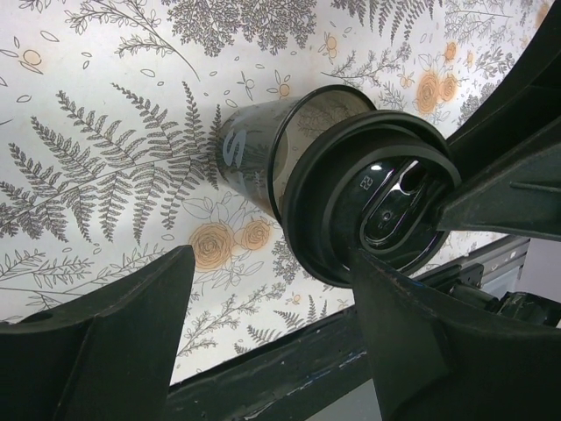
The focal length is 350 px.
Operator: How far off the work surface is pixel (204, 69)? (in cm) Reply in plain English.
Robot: Measured up from the work surface, pixel (204, 69) is at 0.0 cm.
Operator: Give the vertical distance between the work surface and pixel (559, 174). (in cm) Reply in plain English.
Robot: Measured up from the work surface, pixel (559, 174) is at 18.1 cm.
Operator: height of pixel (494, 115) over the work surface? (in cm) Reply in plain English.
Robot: Measured up from the work surface, pixel (494, 115) is at 14.9 cm.
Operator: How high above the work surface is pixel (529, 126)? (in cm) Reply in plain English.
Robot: Relative to the work surface, the height of pixel (529, 126) is 15.8 cm.
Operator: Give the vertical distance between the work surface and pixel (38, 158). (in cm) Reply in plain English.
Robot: Measured up from the work surface, pixel (38, 158) is at 0.0 cm.
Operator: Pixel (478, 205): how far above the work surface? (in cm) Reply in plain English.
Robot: Pixel (478, 205) is 16.3 cm above the work surface.
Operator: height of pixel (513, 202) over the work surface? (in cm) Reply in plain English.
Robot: Relative to the work surface, the height of pixel (513, 202) is 17.0 cm.
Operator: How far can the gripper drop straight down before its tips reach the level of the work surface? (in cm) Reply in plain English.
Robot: The tool tip's height over the work surface is 11.7 cm.
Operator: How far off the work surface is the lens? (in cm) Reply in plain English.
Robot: The lens's height over the work surface is 22.9 cm.
